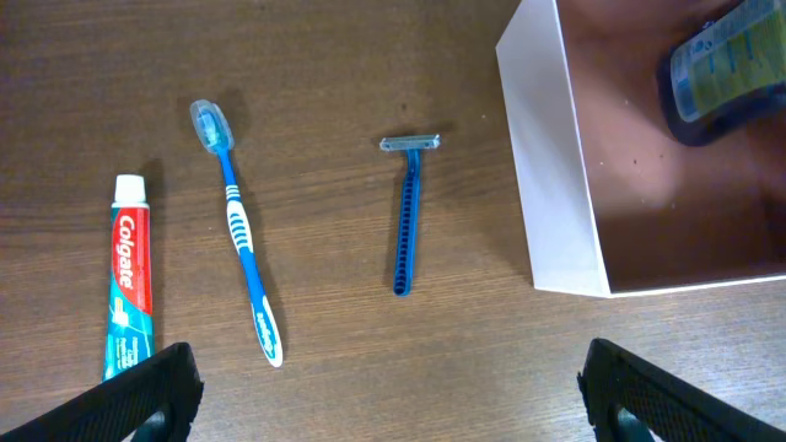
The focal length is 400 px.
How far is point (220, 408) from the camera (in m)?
0.269
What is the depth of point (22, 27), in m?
0.297
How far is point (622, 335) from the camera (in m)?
0.289
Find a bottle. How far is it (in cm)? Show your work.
Position in the image: (721, 73)
Endpoints: (707, 23), (751, 119)
Size in pixels = √((751 - 707)² + (119 - 23)²) = 106 px
True size ≈ 7.2 cm
Distance from the camera = focal length × true size / size in pixels = 400 × 7.2 / 106 = 27.2 cm
